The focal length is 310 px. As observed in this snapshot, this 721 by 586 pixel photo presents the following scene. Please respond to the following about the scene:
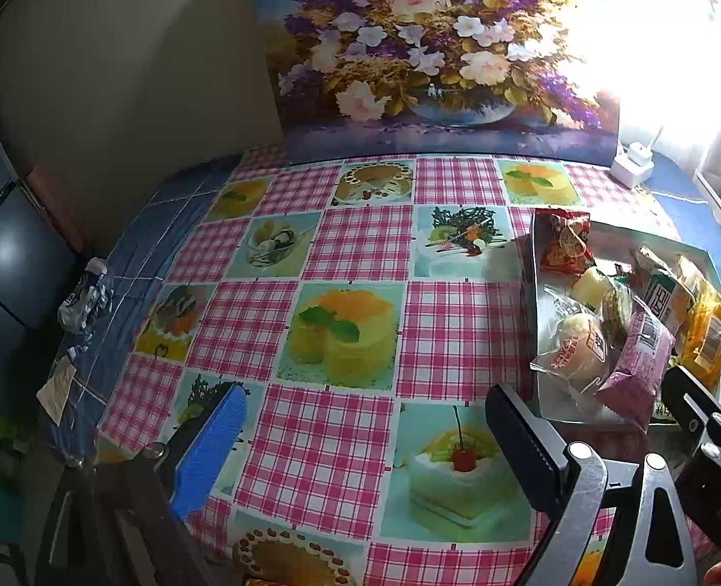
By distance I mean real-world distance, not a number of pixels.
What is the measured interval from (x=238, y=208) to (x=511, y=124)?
46.5 cm

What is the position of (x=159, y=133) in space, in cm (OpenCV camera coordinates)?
(-53.8, -42.9, 61.9)

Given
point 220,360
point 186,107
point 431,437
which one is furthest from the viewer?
point 186,107

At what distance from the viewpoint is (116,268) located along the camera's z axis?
0.49 metres

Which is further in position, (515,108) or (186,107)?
(186,107)

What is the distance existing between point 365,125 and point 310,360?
0.38 metres

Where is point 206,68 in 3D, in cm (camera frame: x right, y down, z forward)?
(-34.3, -49.9, 49.0)

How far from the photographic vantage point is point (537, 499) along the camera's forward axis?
6.2 cm

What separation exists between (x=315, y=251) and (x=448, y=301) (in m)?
0.17

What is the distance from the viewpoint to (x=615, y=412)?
16.7cm

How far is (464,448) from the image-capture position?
0.21 meters

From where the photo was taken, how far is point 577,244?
0.26 meters

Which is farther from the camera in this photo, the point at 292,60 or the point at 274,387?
the point at 292,60

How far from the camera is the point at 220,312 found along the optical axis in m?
0.35

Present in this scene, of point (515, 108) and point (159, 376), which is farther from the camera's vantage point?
point (515, 108)

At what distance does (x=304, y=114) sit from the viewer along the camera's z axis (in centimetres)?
46.0

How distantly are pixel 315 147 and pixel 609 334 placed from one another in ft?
1.66

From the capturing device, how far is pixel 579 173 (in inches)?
14.62

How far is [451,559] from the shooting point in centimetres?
15.5

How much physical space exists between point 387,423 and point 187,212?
53.9 centimetres

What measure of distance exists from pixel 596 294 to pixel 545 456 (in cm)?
23.4

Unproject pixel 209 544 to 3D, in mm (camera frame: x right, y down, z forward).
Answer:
(-137, 225, 184)

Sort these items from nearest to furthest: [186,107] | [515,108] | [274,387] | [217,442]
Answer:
[217,442], [274,387], [515,108], [186,107]
